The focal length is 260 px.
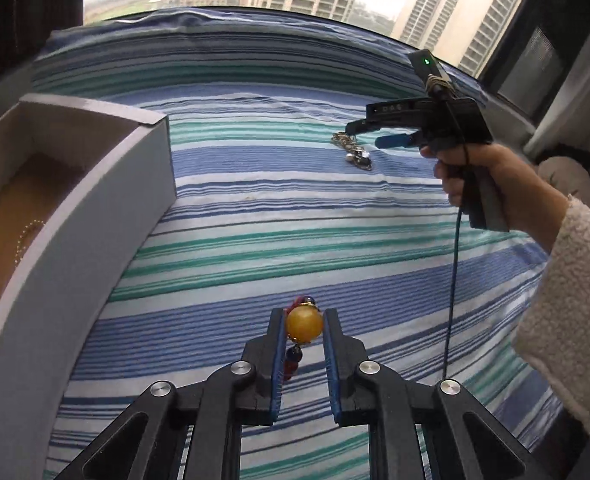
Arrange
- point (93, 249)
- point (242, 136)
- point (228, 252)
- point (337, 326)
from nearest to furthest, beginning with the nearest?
1. point (337, 326)
2. point (93, 249)
3. point (228, 252)
4. point (242, 136)

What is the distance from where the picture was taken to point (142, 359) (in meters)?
0.170

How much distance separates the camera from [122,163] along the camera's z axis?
15.4 cm

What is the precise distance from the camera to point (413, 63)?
0.760ft

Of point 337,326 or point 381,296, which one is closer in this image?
point 337,326

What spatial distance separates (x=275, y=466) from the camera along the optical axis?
14.6cm

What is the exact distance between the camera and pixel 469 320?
0.255m

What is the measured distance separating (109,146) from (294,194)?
0.685ft

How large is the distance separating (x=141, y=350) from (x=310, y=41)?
0.561 m

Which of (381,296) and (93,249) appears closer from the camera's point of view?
(93,249)

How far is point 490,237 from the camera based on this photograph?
1.148 feet

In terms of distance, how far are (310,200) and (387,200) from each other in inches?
4.24

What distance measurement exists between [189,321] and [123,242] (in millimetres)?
88

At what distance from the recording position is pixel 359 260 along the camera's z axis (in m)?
0.268

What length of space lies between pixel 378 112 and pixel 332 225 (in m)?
0.135

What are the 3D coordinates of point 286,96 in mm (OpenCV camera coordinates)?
(-16, -260, 430)

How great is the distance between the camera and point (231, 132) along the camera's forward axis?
13.33 inches

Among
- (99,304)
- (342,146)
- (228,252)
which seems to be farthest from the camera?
(342,146)

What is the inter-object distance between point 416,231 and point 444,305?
101 millimetres

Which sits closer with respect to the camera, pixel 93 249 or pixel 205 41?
pixel 93 249

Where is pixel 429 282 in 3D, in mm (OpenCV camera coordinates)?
(153, 48, 272)

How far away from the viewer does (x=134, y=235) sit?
205mm

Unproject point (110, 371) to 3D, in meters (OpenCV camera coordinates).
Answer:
(-0.150, 0.104, 0.155)
